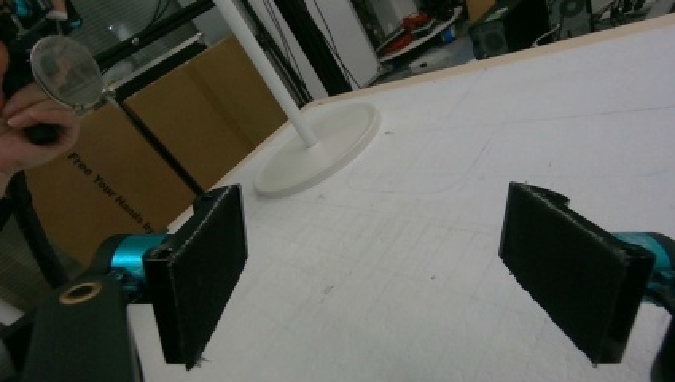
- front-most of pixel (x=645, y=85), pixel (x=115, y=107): pixel (x=645, y=85)
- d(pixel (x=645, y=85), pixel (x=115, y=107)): 1924 mm
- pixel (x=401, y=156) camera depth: 365 mm
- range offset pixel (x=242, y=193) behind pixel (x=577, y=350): 384 mm
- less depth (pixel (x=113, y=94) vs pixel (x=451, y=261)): pixel (x=451, y=261)
